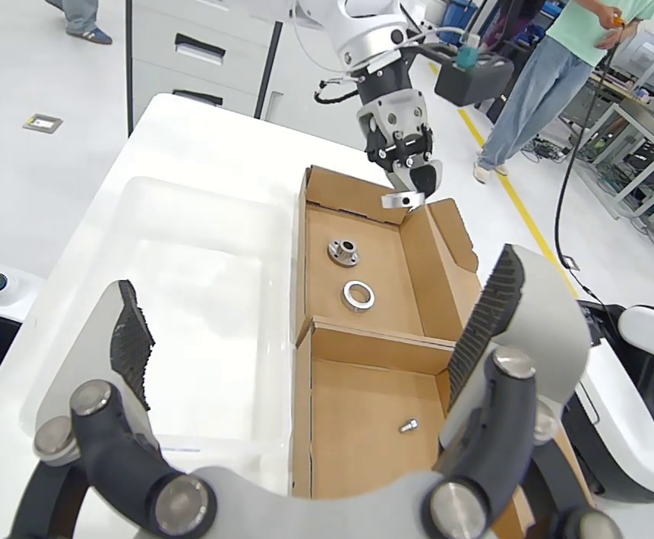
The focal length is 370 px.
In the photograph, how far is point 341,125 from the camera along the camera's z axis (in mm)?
1116

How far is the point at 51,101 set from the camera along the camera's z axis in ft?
5.743

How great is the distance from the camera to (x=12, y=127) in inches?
61.52

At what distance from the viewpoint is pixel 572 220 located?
9.367 ft

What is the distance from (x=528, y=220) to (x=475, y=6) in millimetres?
3485

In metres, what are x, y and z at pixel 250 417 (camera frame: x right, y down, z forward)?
(-0.086, 0.159, 0.396)

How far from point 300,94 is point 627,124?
4336 mm

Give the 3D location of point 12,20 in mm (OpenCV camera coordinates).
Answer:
(-1978, -1555, 2107)

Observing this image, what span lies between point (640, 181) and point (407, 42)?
4.052 m

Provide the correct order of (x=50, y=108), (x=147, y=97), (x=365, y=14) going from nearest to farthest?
(x=365, y=14) < (x=147, y=97) < (x=50, y=108)

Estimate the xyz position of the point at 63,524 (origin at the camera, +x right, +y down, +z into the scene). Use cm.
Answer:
(-5.1, 4.9, 6.8)

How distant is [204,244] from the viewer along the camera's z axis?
523mm

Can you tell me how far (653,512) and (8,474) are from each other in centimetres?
202.9

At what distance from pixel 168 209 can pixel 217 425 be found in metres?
0.295

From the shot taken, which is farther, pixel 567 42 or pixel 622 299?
pixel 622 299

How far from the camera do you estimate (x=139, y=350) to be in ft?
0.350

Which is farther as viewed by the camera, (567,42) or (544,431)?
(567,42)

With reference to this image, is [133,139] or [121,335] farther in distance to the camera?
[133,139]

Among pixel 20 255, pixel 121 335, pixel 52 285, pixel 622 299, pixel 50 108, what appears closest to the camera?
pixel 121 335

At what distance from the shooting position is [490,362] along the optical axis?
0.081 m

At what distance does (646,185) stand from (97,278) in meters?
4.645

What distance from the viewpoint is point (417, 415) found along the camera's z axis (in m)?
0.467

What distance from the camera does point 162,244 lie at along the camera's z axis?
0.496 meters
